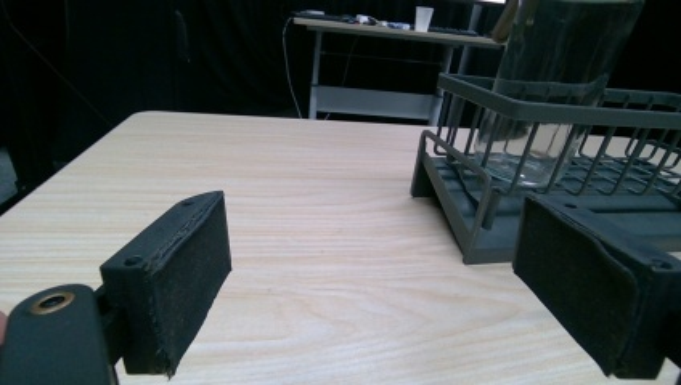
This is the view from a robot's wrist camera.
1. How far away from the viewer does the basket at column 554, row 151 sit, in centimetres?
about 20.8 centimetres
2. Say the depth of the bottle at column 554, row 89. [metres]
about 0.194 metres
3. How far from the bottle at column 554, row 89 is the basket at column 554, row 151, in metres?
about 0.037 metres
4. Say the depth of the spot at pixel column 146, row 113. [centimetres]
about 43.9 centimetres
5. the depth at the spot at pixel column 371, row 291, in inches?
about 7.6 inches
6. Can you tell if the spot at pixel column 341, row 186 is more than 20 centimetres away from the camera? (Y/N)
Y
